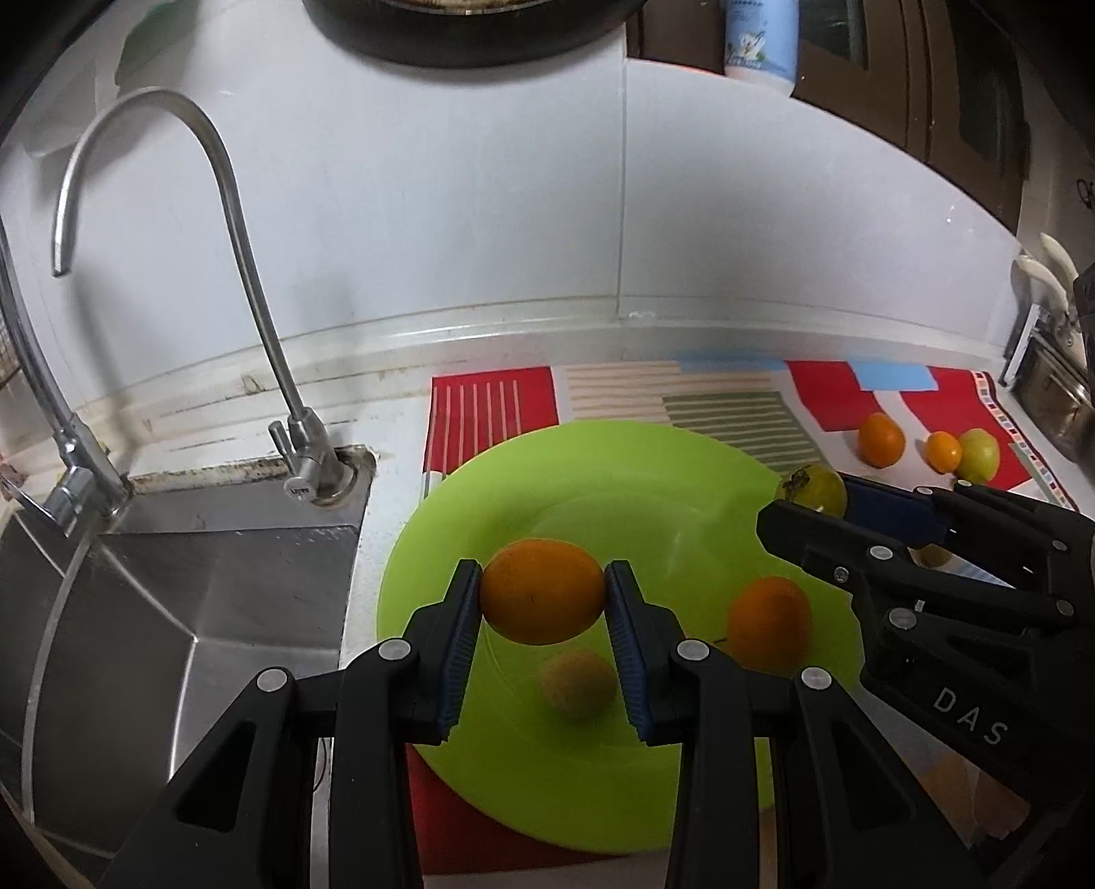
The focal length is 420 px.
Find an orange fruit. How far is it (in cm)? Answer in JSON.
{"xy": [541, 591], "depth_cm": 10.4}
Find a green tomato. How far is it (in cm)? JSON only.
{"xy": [819, 489], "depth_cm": 12.1}
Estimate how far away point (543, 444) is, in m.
0.238
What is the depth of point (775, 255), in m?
0.277
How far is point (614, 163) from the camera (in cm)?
22.6
